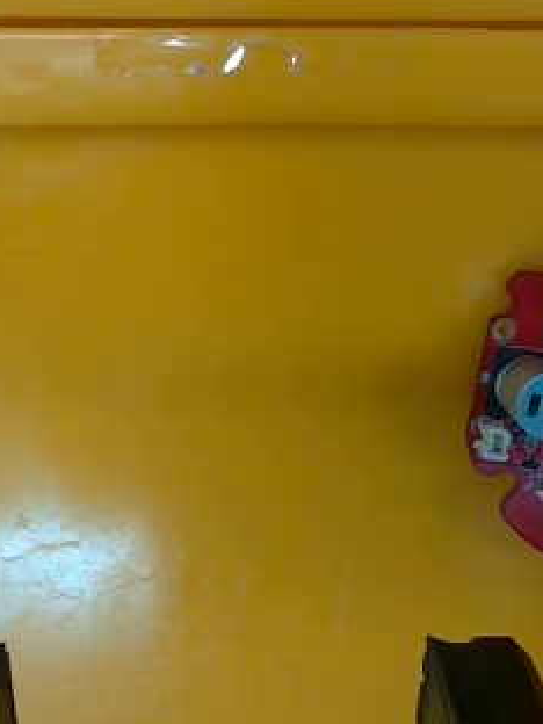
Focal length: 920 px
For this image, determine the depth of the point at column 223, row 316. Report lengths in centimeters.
22.3 centimeters
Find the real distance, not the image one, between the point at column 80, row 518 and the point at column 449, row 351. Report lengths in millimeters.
105 millimeters
